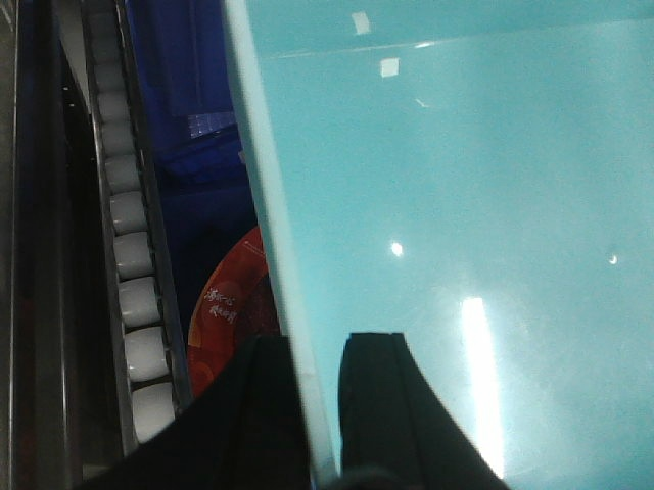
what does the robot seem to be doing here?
It seems to be gripping or reaching for the rim of the light blue bin, perhaps to pick it up or move it.
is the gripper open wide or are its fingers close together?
The two dark fingers are close together, with only a narrow gap between them.
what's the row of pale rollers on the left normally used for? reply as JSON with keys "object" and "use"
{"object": "row of pale rollers", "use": "letting boxes or bins slide along easily"}
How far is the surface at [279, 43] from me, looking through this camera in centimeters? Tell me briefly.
About 20.4 cm from the camera.
